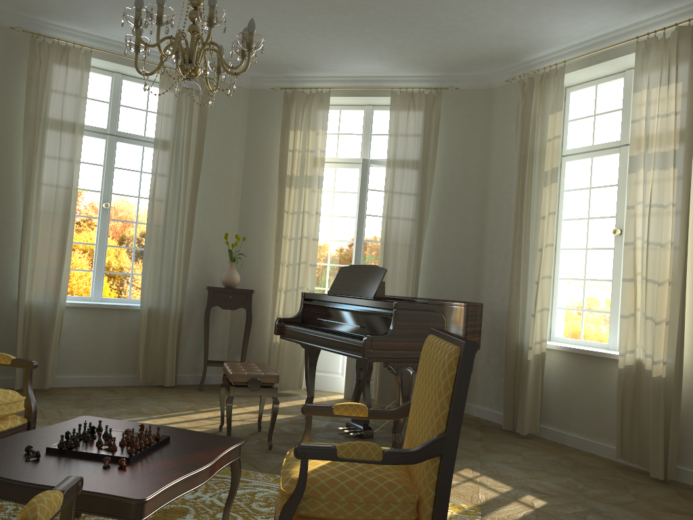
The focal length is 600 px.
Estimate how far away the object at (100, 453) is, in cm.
254.6
